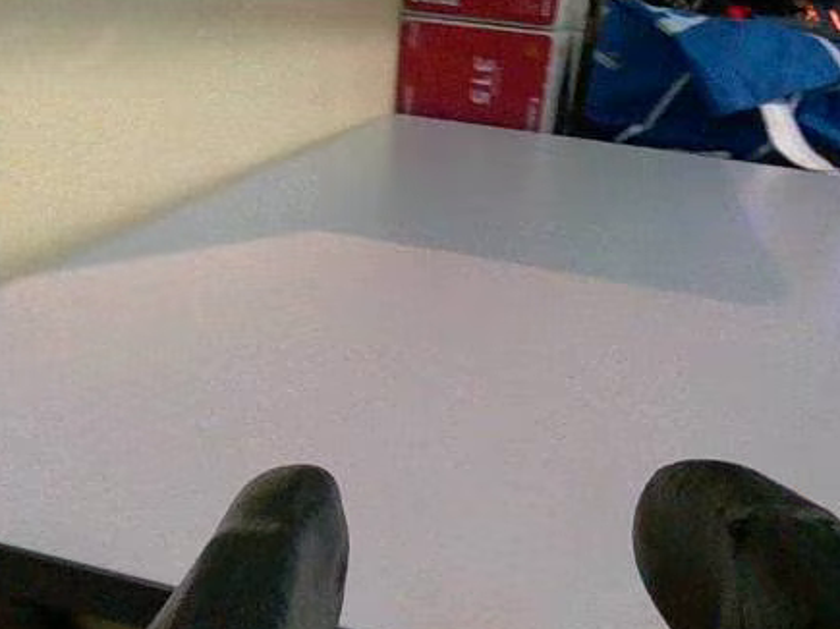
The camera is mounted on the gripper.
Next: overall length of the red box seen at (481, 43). The length of the red box seen at (481, 43) is about 20.1cm.
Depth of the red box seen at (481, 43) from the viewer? The image puts the red box seen at (481, 43) at a depth of 83.6cm.
